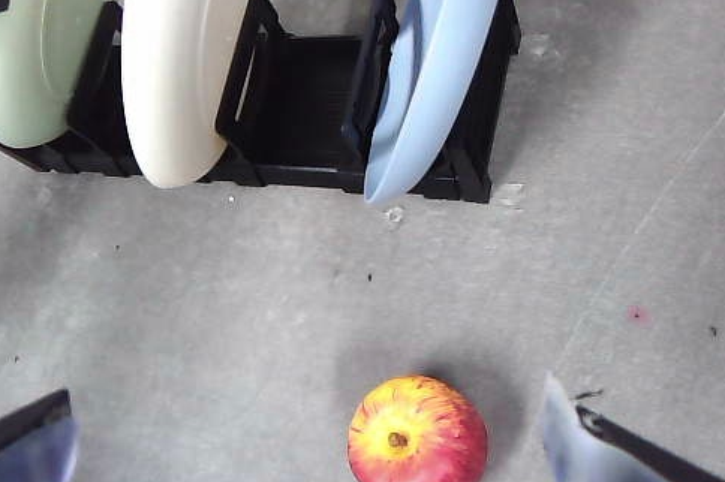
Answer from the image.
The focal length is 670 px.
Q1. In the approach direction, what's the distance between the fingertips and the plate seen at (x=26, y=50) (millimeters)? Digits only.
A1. 317

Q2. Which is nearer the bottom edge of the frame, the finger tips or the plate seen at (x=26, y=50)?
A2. the finger tips

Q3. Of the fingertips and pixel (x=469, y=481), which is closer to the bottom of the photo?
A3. pixel (x=469, y=481)

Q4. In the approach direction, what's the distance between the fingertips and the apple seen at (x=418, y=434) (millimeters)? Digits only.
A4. 173

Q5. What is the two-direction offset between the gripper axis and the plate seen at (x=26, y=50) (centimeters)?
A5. left 17.4 / up 5.3

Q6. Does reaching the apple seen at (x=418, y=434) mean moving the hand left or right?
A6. right

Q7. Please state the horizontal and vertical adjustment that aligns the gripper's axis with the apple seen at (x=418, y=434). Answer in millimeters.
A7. right 52 / down 123

